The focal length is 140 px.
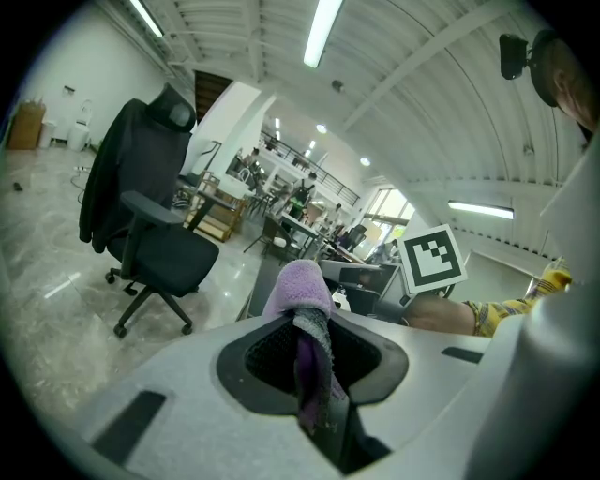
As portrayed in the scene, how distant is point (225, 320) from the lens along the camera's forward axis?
0.914 metres

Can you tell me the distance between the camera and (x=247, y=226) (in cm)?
253.5

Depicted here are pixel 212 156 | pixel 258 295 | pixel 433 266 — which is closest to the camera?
pixel 433 266

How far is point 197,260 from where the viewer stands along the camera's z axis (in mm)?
646

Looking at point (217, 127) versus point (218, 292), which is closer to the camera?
point (218, 292)

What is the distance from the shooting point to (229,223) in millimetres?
2091

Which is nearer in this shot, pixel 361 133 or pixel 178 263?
pixel 178 263

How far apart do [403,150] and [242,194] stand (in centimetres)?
285.1

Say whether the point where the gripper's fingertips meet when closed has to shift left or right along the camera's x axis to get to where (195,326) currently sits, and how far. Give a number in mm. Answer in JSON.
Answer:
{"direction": "left", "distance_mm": 721}

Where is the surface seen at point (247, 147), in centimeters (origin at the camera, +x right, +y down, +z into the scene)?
(-199.4, -325.2, 422.8)

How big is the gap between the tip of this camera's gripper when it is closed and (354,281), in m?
0.086

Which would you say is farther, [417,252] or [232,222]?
[232,222]

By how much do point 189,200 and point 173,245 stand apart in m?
2.112

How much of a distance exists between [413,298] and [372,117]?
2828mm

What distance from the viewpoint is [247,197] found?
6.856 ft

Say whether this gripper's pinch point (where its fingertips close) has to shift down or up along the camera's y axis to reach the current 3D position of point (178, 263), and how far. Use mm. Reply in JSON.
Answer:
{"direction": "down", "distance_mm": 54}

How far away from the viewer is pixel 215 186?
5.654ft

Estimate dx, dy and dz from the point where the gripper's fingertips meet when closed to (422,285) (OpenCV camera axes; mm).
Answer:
(110, -8, 6)

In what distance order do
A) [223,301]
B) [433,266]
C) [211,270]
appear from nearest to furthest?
[433,266] → [223,301] → [211,270]

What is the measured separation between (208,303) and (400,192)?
3941 millimetres

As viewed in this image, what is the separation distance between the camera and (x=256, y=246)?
2.473m

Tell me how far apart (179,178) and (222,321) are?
2.985 meters

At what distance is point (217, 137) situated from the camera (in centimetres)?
244.1

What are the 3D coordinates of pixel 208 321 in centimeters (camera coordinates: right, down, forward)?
(-68.0, 56.5, 80.8)

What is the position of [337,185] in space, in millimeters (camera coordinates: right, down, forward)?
(1350, -2319, 5594)

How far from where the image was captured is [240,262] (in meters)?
1.722

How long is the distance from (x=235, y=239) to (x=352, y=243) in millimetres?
2483
